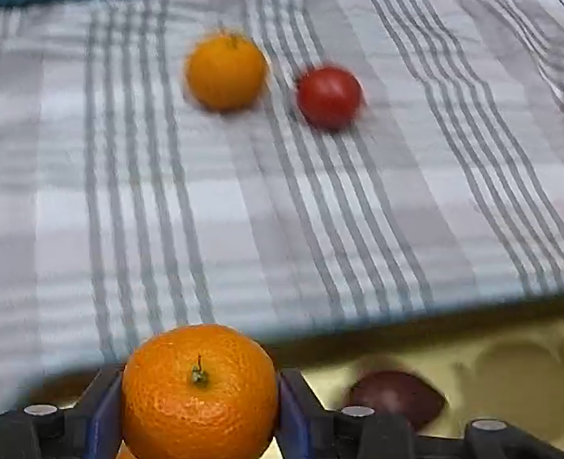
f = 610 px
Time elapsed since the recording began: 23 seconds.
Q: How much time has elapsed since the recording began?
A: 23 seconds.
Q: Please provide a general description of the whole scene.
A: A gripper at the bottom of the view holds an orange citrus fruit with a small green stem. Beyond it, another orange fruit and a round red item rest on a pale cloth with grey stripes. A dark reddish-purple object lies on a yellowish surface near the lower edge.
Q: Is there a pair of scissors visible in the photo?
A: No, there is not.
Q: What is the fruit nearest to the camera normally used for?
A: It is normally peeled and eaten, or squeezed for its juice.
Q: Could you estimate how far the small mandarin @ (199,404) is from the camera? Roughly is fine. Spell it out.
A: five inches
